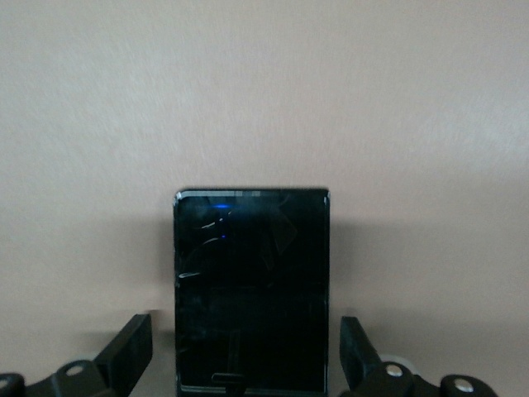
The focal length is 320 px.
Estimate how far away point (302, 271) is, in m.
0.14
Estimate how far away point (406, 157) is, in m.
0.16
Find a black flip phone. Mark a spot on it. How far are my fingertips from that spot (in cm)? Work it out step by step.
Where the fingertips would meet: pixel (246, 323), depth ≈ 16.4 cm
Black flip phone: pixel (252, 246), depth ≈ 14.0 cm
Forward = object depth - fingertip depth = 14.0 - 16.4 = -2.4 cm
Right of the fingertips ≈ 0.4 cm
Down from the fingertips ≈ -4.3 cm
Total distance = √(forward² + right² + down²) = √((-2.4)² + 0.4² + (-4.3)²) = 4.9 cm
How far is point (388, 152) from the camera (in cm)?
16.0
